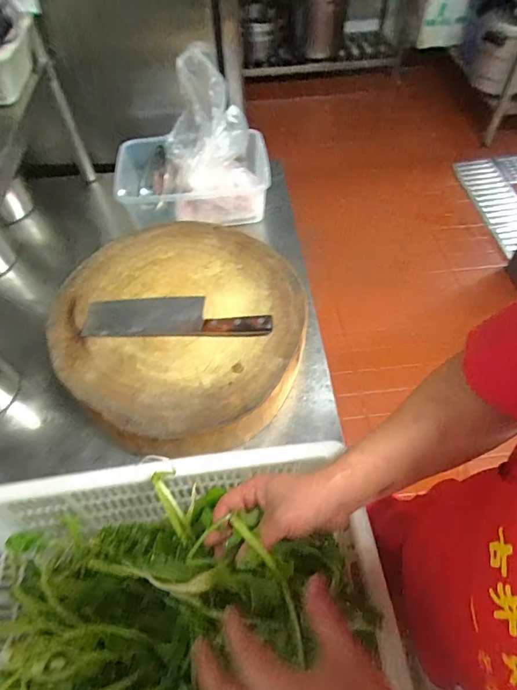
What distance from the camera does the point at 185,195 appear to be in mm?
907

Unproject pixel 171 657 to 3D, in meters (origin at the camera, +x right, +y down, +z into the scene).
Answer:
(-0.083, 0.296, 0.383)

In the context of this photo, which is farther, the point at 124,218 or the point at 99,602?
the point at 124,218

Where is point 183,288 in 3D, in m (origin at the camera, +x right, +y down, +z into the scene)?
(-0.137, -0.103, 0.735)

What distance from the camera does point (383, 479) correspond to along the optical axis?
0.397 metres

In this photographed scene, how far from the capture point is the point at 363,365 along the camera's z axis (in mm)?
1655

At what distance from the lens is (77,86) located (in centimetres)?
99.4

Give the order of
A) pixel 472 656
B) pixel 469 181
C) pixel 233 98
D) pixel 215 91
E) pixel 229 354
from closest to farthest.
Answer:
pixel 472 656 → pixel 229 354 → pixel 215 91 → pixel 233 98 → pixel 469 181

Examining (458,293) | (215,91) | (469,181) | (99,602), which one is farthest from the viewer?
(469,181)

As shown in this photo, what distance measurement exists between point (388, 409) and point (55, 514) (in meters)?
1.266

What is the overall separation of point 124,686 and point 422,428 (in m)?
0.375

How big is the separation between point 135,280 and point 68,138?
566mm

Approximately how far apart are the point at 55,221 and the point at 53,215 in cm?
1.6

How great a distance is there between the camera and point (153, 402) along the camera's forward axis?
2.004 ft

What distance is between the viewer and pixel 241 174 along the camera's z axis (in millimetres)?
902

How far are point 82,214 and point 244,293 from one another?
70.8cm

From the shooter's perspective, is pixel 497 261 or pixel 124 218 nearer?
pixel 124 218

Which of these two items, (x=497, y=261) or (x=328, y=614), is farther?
(x=497, y=261)

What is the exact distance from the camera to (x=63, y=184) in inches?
43.41

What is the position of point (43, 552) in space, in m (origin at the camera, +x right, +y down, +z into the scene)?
(-0.289, 0.279, 0.543)

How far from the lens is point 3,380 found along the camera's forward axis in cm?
75.6

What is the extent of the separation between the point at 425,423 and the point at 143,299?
0.518m

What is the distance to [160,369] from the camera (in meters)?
0.645
